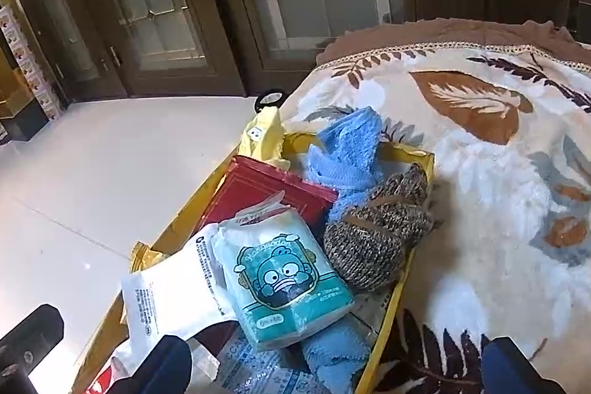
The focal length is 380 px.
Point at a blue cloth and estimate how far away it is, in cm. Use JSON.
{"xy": [335, 354], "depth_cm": 19.0}
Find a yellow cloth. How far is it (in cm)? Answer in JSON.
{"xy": [261, 141], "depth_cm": 31.0}
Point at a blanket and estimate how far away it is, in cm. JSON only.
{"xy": [567, 244], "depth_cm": 26.0}
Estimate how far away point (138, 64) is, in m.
1.514
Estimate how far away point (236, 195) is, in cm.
25.1
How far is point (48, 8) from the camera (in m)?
1.401
